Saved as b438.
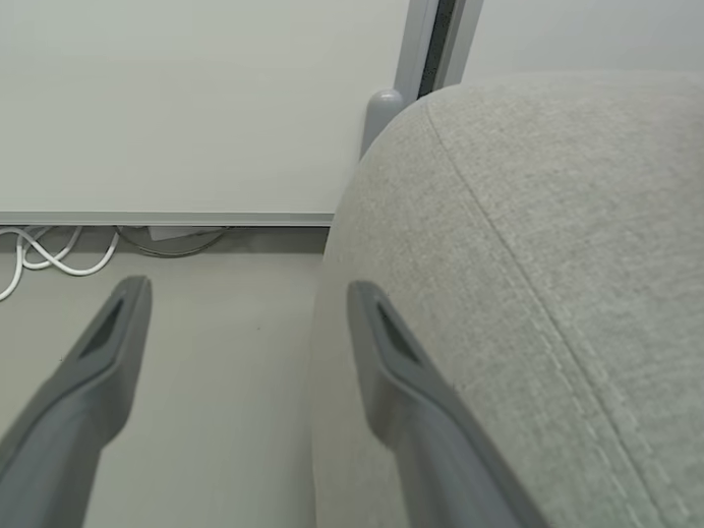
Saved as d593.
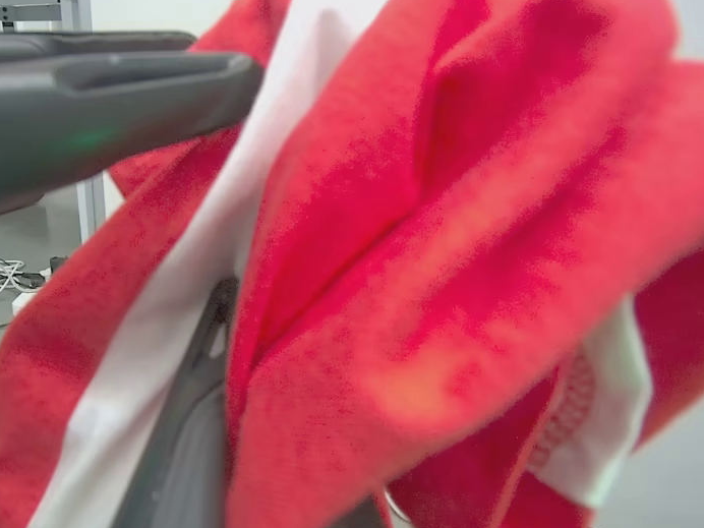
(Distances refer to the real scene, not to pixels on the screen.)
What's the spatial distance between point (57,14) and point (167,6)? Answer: about 18.7 in
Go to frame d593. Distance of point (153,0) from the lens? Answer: about 25.6 in
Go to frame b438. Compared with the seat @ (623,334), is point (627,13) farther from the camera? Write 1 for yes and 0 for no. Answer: 1
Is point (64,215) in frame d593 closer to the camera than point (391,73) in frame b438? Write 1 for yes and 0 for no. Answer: 0
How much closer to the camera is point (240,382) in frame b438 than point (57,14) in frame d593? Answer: 15.8 in
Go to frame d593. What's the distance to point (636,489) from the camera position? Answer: about 25.8 in
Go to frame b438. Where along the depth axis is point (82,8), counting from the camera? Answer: about 17.9 in
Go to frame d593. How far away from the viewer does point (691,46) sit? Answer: about 19.6 in
